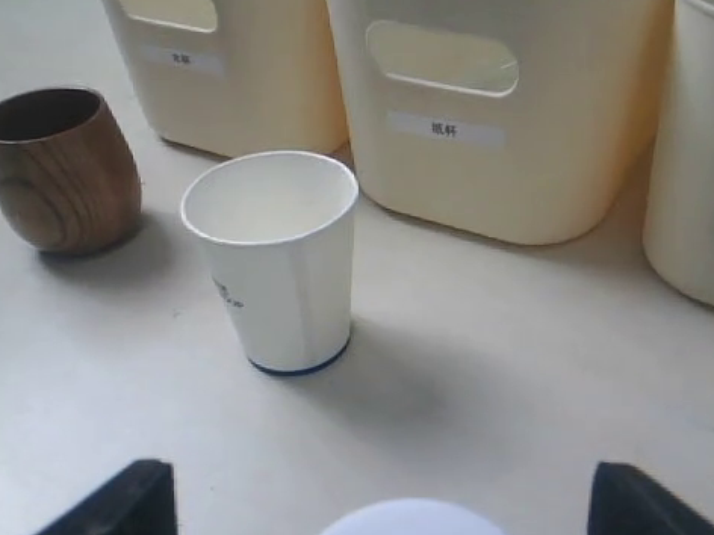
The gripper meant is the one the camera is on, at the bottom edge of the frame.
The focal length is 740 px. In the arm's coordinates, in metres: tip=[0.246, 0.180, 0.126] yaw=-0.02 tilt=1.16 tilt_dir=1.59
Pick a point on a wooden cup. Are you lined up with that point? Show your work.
Wooden cup: at (61, 168)
Spot straight below the gripper: (385, 512)
Offset right in the image ≈ -0.173 m
Offset up in the image ≈ 0.262 m
Image right, in the arm's axes = (cos(yaw), sin(yaw)) = (cos(-0.02), sin(-0.02)) = (1.000, -0.020)
Image up, in the arm's axes = (-sin(yaw), cos(yaw)) = (0.020, 1.000)
Move = offset right × image right + offset up × image up = -0.173 × (1.000, -0.020) + 0.262 × (0.020, 1.000) = (-0.168, 0.265) m
New position = tip + move = (0.246, 0.180) + (-0.168, 0.265) = (0.078, 0.445) m
Distance to move = √((-0.168)² + 0.265²) = 0.314 m
Lined up (within 0.02 m)? 0.314 ≥ 0.02, so no
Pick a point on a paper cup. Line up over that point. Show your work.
Paper cup: at (268, 216)
Spot straight below the gripper: (385, 512)
Offset right in the image ≈ -0.064 m
Offset up in the image ≈ 0.223 m
Image right, in the arm's axes = (cos(yaw), sin(yaw)) = (cos(-0.02), sin(-0.02)) = (1.000, -0.020)
Image up, in the arm's axes = (-sin(yaw), cos(yaw)) = (0.020, 1.000)
Move = offset right × image right + offset up × image up = -0.064 × (1.000, -0.020) + 0.223 × (0.020, 1.000) = (-0.060, 0.224) m
New position = tip + move = (0.246, 0.180) + (-0.060, 0.224) = (0.186, 0.404) m
Distance to move = √((-0.060)² + 0.224²) = 0.232 m
Lined up before the move (within 0.02 m)? 0.232 ≥ 0.02, so no
